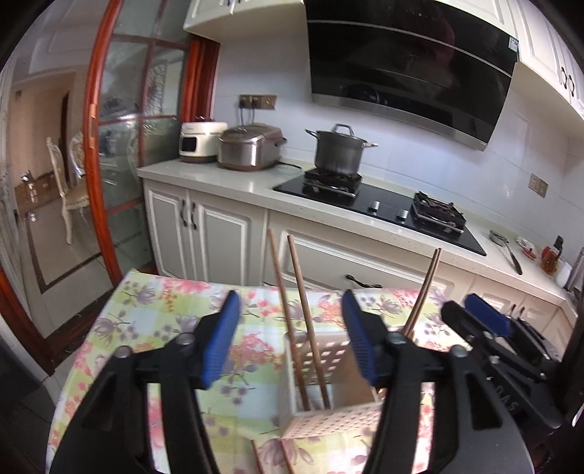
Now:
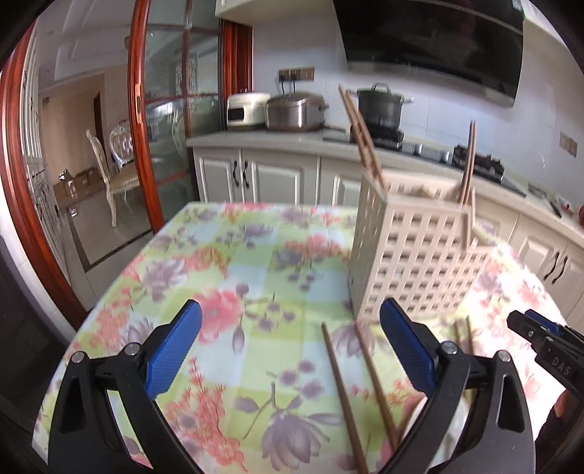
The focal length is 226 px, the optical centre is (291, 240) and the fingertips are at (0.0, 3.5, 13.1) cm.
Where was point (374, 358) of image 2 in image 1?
[295, 468]
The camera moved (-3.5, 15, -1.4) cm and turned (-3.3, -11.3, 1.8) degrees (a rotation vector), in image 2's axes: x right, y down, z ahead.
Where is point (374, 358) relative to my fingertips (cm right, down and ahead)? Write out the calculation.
Match in image 1: (295, 468)
Lens distortion: too large to triangulate
Depth by eye ≈ 19.3 cm
Right of the camera ≈ 8.4 cm
Down from the camera ≈ 12.0 cm
From the fingertips = (right, down, depth) - fingertips = (8.4, 12.0, 19.3) - (0.0, 3.5, 13.1) = (8.4, 8.5, 6.2) cm
Between the fingers? no
